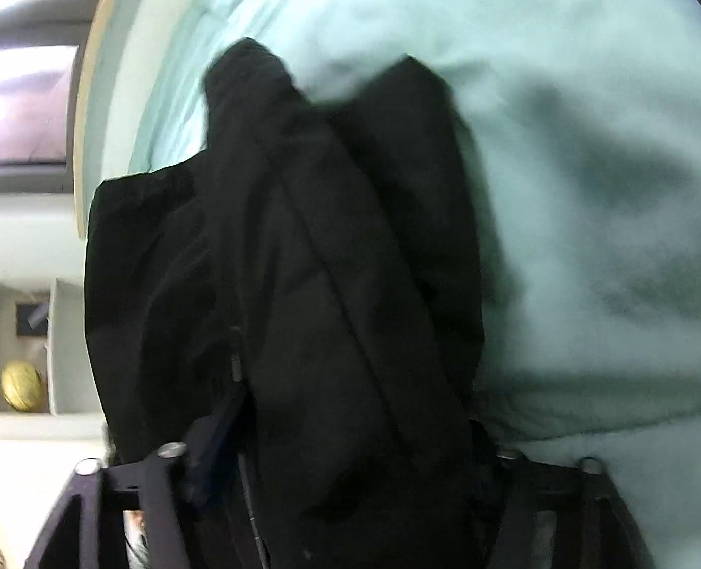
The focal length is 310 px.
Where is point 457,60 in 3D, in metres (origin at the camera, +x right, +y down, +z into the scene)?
(0.042, -0.089, 0.095)

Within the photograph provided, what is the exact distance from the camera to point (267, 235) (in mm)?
106

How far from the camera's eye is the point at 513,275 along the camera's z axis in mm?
91

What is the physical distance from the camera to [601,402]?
68mm

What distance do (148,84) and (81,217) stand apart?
0.544 meters

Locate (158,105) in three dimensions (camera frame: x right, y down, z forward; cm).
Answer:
(-37.3, -36.8, 46.5)

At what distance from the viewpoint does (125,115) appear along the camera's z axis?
513 mm

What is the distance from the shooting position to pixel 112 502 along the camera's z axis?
0.050 meters

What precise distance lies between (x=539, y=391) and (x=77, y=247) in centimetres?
133.5

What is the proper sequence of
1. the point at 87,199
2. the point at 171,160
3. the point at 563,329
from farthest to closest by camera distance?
the point at 87,199
the point at 171,160
the point at 563,329

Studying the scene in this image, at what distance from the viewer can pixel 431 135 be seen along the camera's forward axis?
108 mm

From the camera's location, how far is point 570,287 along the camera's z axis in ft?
0.246

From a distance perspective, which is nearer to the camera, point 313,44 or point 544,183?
point 544,183

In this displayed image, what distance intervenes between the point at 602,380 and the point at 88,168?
3.308 ft

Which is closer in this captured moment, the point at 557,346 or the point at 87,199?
the point at 557,346

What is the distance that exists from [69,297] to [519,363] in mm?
1563

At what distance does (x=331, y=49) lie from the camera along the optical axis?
0.484 feet
